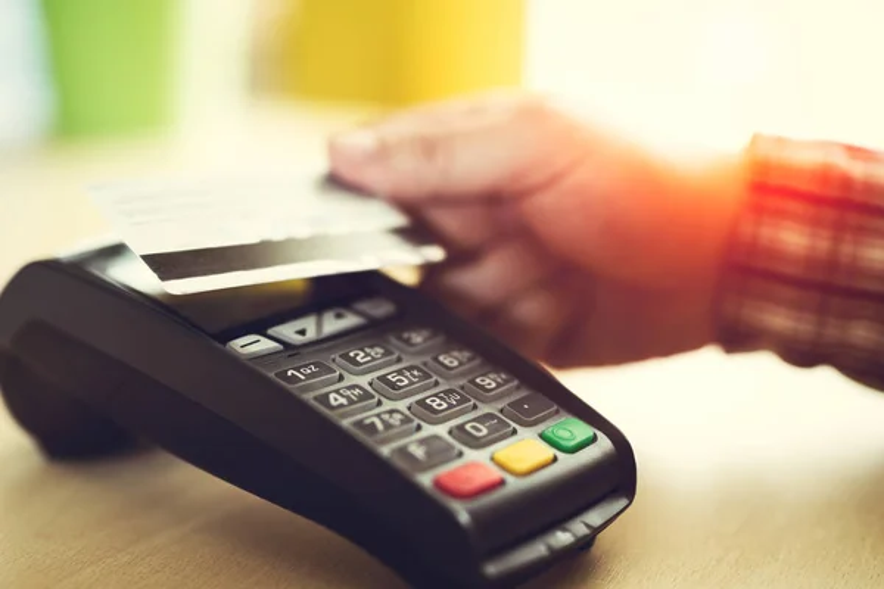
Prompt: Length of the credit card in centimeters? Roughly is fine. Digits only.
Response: 10

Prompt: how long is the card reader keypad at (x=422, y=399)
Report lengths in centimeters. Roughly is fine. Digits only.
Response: 8

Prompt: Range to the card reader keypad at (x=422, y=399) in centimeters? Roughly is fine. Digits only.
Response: 40

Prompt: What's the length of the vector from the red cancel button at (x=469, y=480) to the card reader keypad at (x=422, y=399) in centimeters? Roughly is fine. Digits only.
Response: 4

